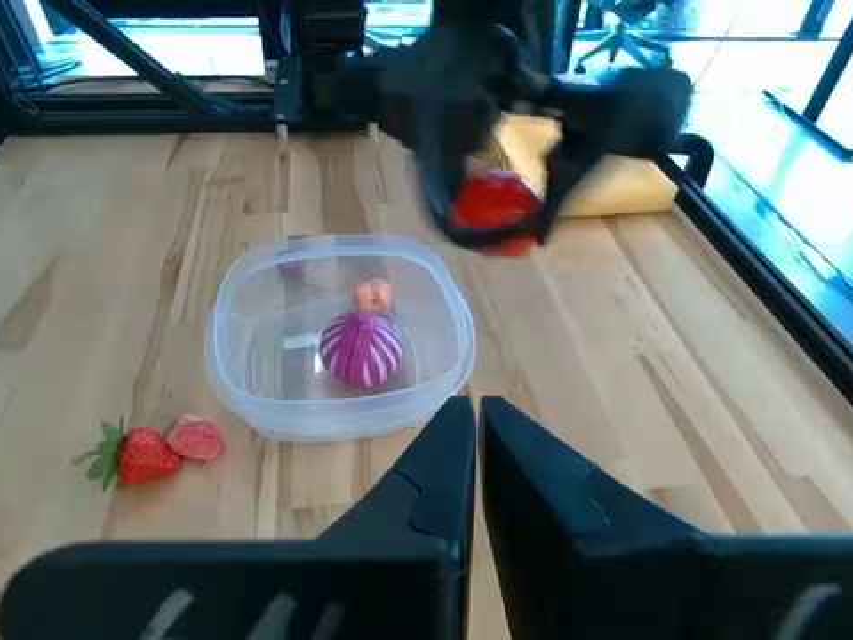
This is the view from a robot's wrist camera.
Out of the fruit located at (196, 443) and the red tomato located at (496, 201), the one positioned closer to the gripper's fingertips is the red tomato.
Horizontal direction the purple-and-white striped toy must be moved in the image to align with the gripper: right.
Decreasing the gripper's distance from the strawberry located at (134, 454) requires a lateral move to the left.
Along the image's vertical axis, the red tomato located at (496, 201) is displaced from the purple-and-white striped toy in this direction: up.
In image terms, the vertical direction the purple-and-white striped toy must move to reach the strawberry located at (134, 454) is down.
